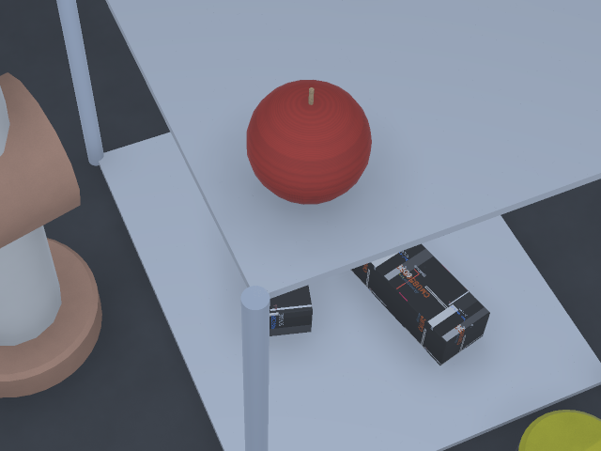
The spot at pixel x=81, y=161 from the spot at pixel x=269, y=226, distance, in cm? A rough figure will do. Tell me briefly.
Estimated: 48 centimetres.
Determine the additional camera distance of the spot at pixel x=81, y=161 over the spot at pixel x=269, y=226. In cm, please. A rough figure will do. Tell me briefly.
44 centimetres, approximately.
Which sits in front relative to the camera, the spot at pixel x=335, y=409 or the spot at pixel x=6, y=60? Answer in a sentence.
The spot at pixel x=335, y=409 is closer.
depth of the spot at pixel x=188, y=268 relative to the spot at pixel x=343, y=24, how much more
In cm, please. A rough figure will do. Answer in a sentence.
The spot at pixel x=188, y=268 is farther by 27 centimetres.
